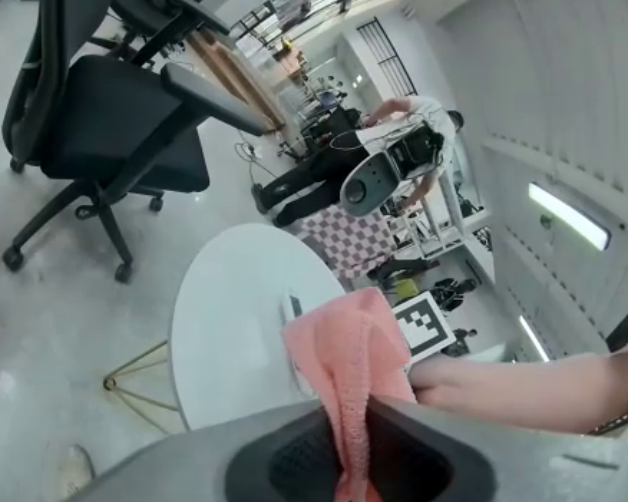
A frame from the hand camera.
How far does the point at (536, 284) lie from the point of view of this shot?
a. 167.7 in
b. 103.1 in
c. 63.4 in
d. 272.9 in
b
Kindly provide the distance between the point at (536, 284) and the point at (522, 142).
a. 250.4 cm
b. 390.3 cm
a
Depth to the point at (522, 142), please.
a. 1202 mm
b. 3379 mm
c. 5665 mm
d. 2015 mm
d
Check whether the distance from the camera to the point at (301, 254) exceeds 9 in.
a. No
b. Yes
b
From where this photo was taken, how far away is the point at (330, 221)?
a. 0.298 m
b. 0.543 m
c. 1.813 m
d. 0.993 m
c
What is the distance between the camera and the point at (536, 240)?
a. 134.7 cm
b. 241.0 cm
b
